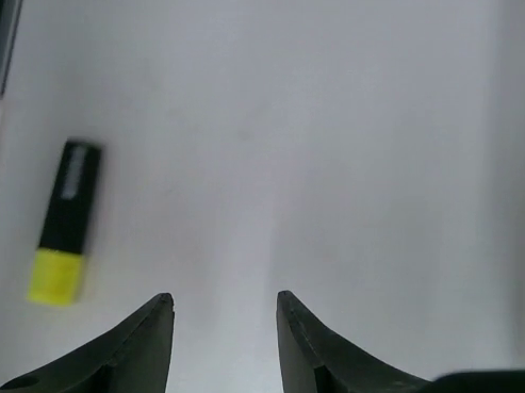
Distance of the yellow highlighter from the lens in cm? Answer in JSON. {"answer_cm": 26.1}
Distance of the desk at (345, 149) from the lens in cm? Answer in JSON. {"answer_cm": 29.7}
What would you say the width of the yellow highlighter is in cm? Answer in JSON. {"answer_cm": 2.6}
What size is the yellow highlighter along its longest edge in cm? Answer in JSON. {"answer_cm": 10.6}
